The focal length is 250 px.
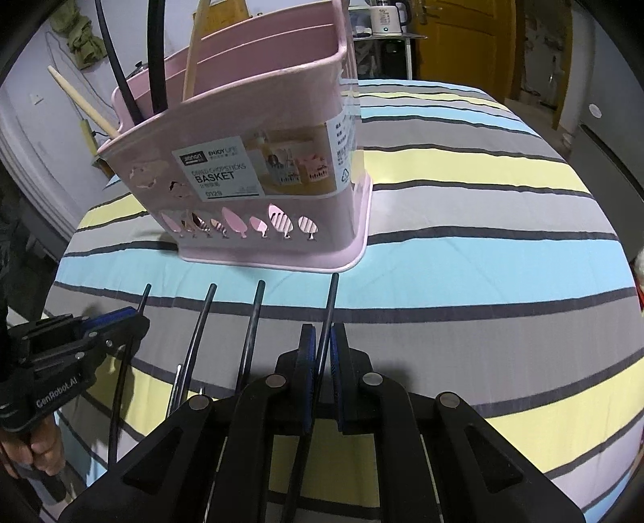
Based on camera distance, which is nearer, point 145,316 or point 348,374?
point 348,374

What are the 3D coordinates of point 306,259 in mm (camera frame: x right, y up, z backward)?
(-8, 6, -141)

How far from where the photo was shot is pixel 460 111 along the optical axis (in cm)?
21.9

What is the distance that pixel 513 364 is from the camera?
0.296 ft

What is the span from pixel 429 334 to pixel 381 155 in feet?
0.50

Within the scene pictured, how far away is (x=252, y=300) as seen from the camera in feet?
0.46

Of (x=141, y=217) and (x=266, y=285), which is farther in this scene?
(x=141, y=217)

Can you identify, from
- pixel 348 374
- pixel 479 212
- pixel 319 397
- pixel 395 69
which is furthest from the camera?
pixel 395 69

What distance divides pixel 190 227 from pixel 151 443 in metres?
0.13

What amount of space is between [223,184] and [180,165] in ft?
0.08

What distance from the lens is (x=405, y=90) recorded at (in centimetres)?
29.6

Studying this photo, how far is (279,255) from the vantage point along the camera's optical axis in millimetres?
144

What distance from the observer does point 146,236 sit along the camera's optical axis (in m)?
0.20

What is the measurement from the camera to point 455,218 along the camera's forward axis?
0.14 m

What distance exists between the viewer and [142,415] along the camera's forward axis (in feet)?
0.36

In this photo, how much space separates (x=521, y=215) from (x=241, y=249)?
0.20 metres

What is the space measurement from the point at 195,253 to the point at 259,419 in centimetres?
13.8

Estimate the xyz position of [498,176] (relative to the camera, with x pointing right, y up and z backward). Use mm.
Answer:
(146, 77, -154)

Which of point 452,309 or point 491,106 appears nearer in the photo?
point 452,309

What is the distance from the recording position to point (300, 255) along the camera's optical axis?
14.1 cm

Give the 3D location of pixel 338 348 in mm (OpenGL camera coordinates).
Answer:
(7, -32, -97)

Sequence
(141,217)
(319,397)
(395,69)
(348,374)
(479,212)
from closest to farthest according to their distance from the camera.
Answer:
1. (348,374)
2. (319,397)
3. (479,212)
4. (141,217)
5. (395,69)

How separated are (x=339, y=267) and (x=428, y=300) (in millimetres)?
53
